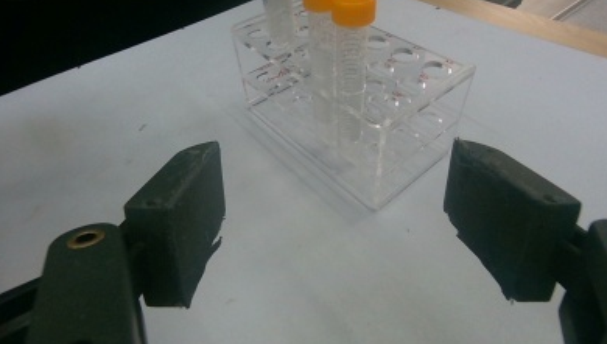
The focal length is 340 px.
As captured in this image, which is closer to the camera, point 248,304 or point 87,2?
point 248,304

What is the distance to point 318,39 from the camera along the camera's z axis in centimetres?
18.4

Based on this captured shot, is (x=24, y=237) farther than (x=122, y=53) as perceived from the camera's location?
No

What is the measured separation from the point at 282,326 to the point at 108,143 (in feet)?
0.700

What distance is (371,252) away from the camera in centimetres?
20.1

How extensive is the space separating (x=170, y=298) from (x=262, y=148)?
197 millimetres

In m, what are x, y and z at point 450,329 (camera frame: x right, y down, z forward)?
(0.075, 0.080, 0.170)

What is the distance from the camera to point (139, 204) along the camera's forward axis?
0.071 metres

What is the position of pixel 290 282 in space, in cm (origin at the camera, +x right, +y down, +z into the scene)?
(-0.7, 6.3, 19.3)

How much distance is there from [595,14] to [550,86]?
2121 millimetres

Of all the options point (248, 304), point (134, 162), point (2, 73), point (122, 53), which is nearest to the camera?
point (248, 304)

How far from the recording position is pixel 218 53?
14.63 inches

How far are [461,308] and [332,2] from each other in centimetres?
16.8

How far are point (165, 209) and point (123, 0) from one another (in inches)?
21.01

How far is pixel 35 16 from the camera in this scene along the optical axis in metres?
0.423

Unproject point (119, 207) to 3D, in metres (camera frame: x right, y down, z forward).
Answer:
(-0.129, 0.025, 0.238)

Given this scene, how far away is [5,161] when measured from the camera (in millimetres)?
279

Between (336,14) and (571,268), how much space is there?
135 mm

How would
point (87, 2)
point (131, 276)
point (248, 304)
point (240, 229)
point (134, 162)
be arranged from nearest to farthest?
point (131, 276), point (248, 304), point (240, 229), point (134, 162), point (87, 2)

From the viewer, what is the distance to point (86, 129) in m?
0.298

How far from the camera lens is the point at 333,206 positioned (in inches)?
8.90

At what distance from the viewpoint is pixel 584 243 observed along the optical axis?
0.220 ft

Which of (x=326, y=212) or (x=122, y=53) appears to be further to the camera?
(x=122, y=53)
